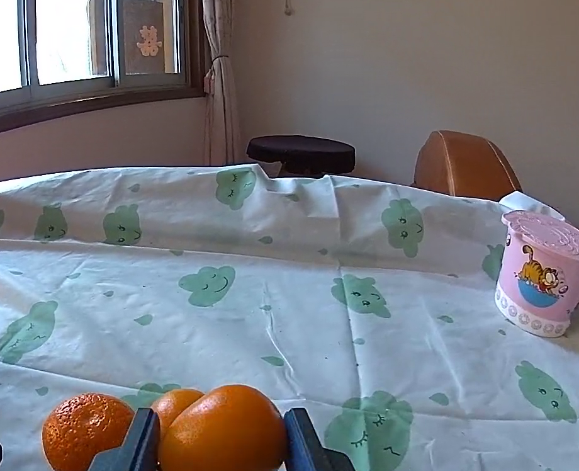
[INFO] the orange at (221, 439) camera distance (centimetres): 9
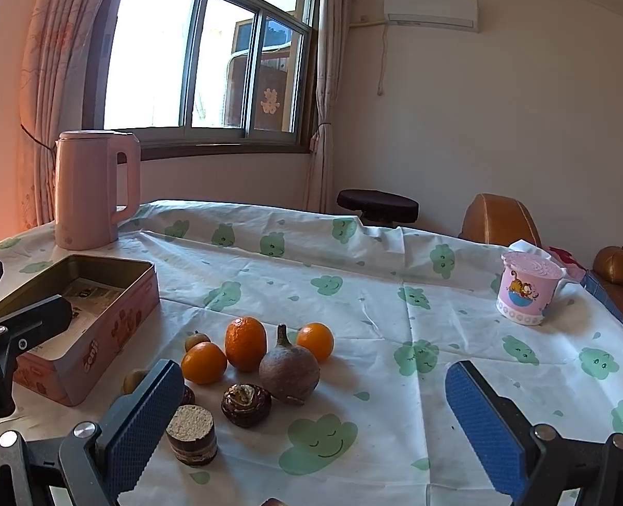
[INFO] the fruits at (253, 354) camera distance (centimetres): 25
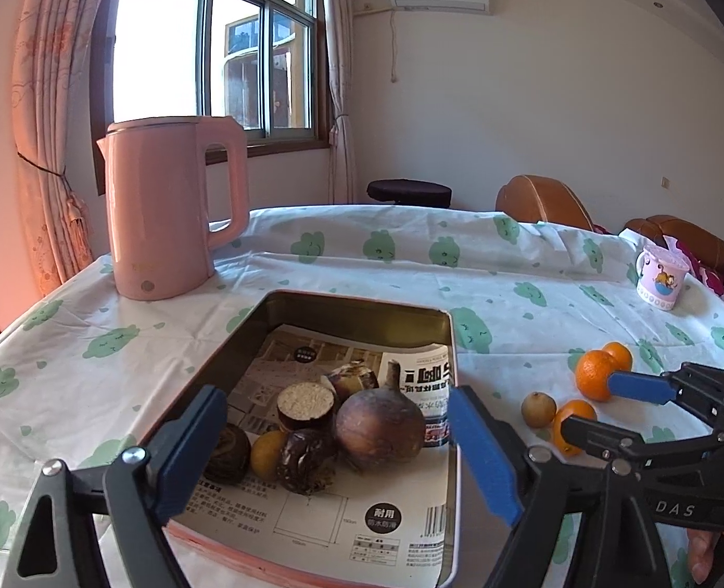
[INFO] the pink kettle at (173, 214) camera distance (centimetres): 31
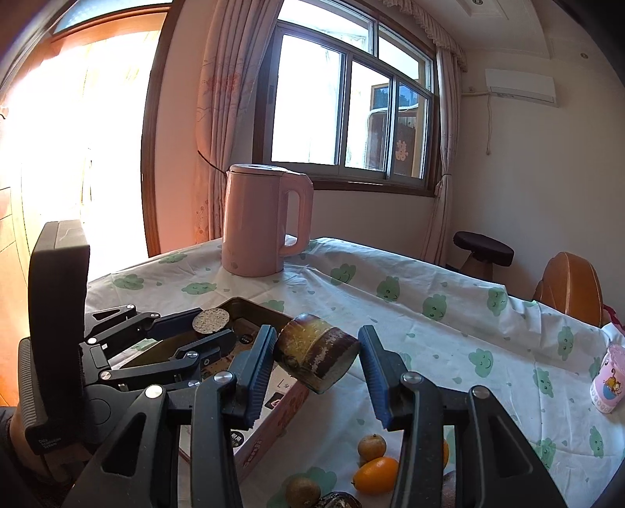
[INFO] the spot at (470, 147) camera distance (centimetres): 184
